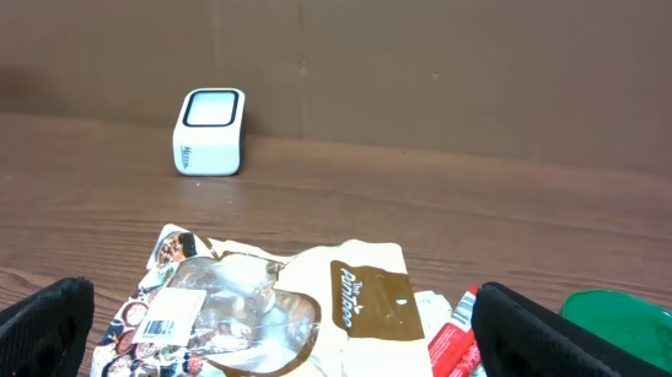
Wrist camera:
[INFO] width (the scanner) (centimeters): 9.4
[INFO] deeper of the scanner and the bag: scanner
